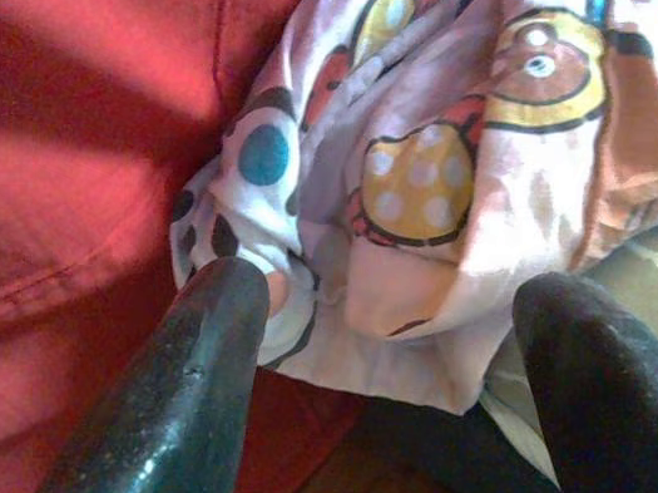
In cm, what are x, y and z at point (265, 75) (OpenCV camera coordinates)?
(-2.8, -7.5, 22.5)

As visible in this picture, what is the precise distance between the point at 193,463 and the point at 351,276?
0.148 metres

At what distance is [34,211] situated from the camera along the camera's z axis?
19.9 cm

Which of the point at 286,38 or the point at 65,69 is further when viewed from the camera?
the point at 286,38

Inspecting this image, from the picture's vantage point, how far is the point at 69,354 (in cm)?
25.6

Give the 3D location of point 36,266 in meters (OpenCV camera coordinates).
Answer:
(-0.120, 0.008, 0.212)

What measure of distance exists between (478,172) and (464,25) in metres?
0.089

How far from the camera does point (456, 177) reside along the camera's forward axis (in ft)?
0.602

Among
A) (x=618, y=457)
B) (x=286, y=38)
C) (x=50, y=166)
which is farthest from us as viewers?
(x=286, y=38)

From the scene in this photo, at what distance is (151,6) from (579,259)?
182 millimetres

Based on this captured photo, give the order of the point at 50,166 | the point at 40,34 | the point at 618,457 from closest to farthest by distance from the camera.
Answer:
the point at 618,457
the point at 40,34
the point at 50,166

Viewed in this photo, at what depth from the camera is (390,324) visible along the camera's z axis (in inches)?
7.71

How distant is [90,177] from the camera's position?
21.5 centimetres

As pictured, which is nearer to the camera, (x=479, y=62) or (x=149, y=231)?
(x=479, y=62)

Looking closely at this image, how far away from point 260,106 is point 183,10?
0.148 ft

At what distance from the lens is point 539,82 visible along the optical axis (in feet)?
0.607

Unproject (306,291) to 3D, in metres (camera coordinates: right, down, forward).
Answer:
(-0.011, 0.021, 0.230)

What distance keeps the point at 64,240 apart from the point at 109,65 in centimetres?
7.6

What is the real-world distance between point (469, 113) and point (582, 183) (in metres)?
0.049

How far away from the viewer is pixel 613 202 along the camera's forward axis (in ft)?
0.584

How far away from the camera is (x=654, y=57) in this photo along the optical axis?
0.598ft

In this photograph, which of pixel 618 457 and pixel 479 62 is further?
pixel 479 62

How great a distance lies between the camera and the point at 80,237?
0.729 ft
